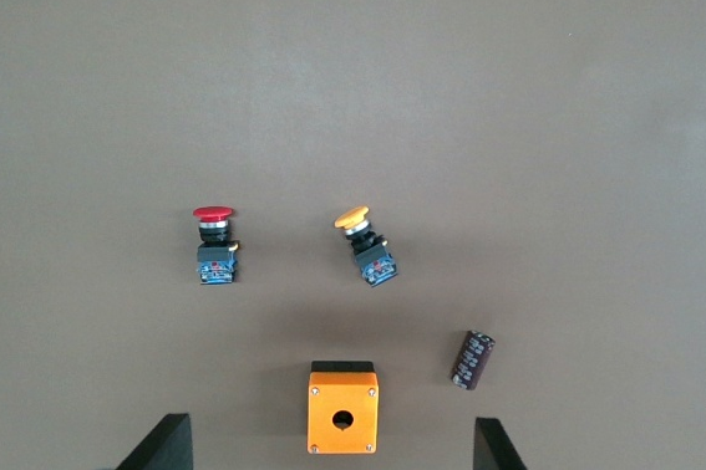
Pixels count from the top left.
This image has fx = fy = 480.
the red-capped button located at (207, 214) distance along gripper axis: 32.7 cm
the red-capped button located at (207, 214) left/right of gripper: left
